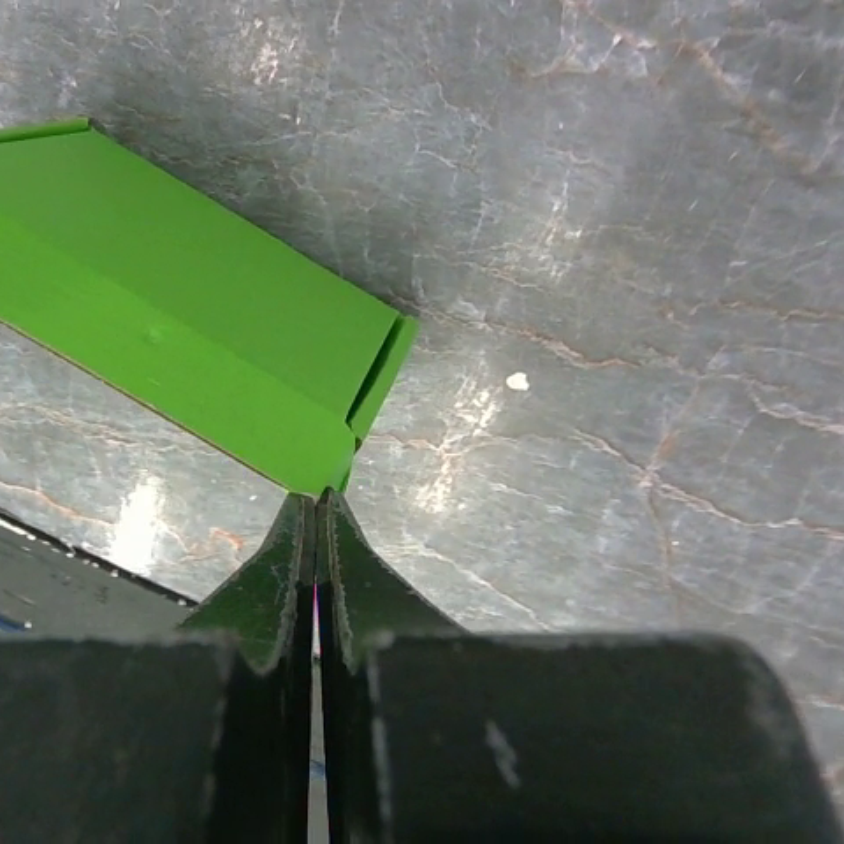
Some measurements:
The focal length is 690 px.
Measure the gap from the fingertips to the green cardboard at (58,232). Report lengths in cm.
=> 8.6
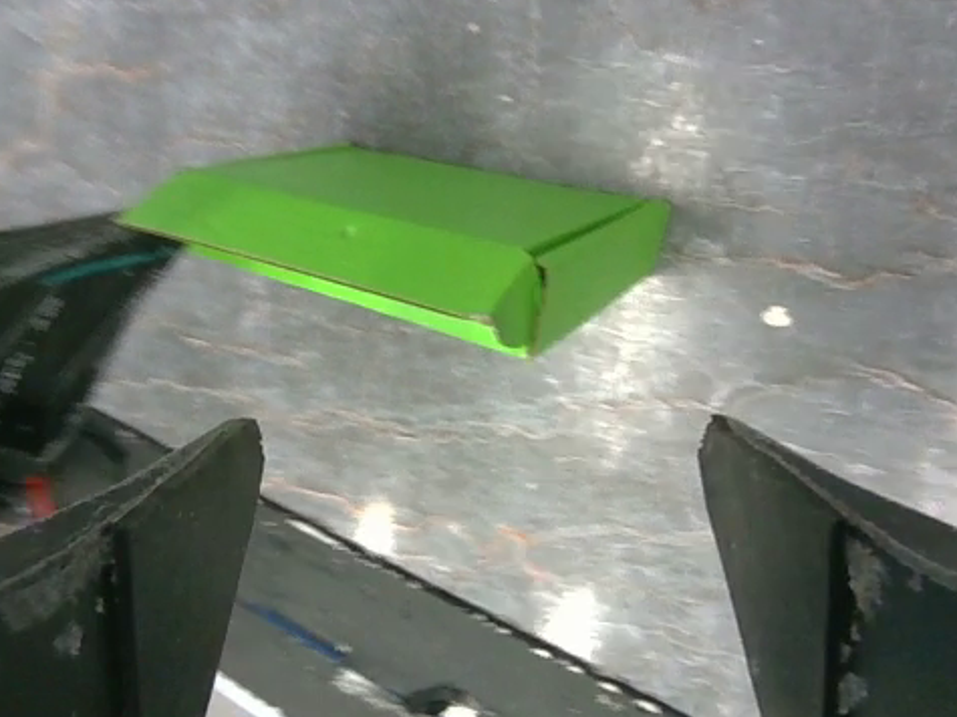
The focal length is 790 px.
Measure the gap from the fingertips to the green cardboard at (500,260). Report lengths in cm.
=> 4.7
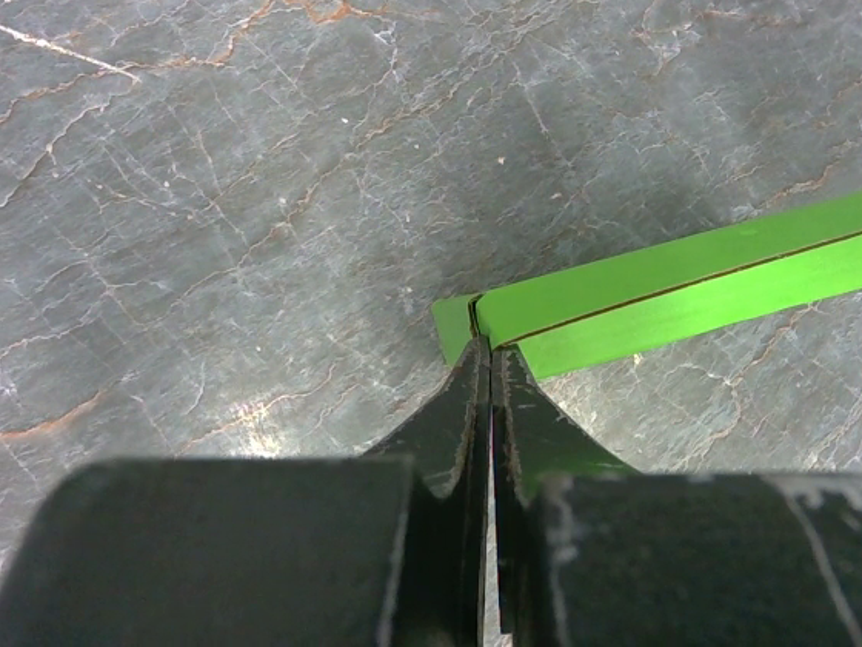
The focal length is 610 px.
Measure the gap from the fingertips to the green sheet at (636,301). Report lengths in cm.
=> 3.8
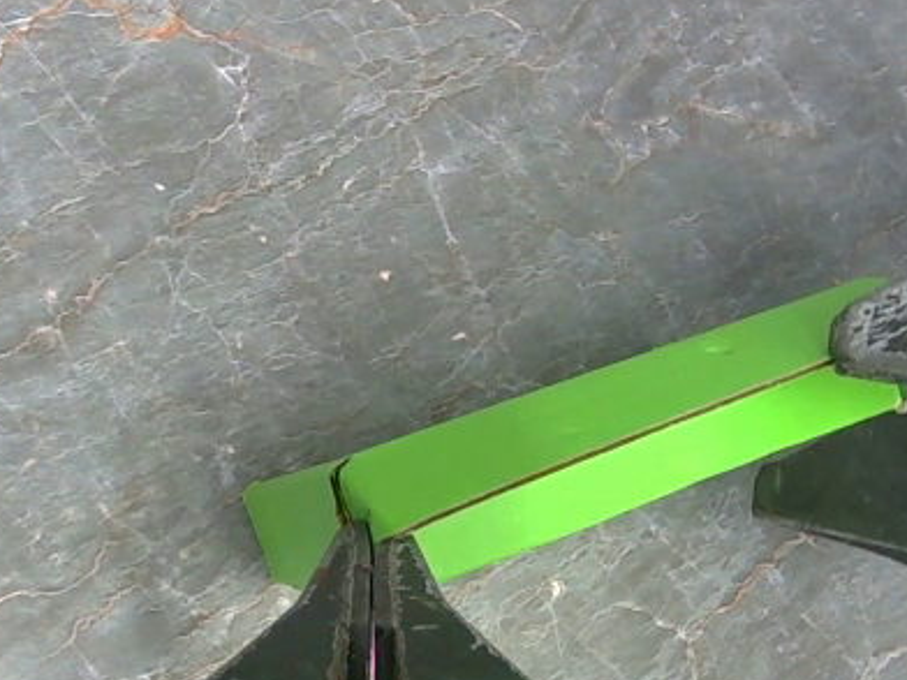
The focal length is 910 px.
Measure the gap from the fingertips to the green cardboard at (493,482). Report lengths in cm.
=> 2.4
